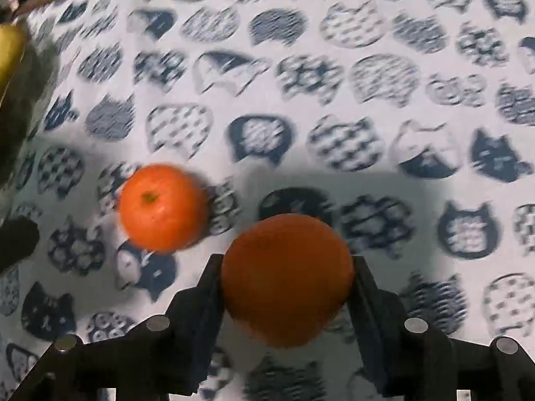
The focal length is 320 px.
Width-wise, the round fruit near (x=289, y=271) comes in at 4 cm.
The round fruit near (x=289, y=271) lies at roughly 9 cm from the camera.
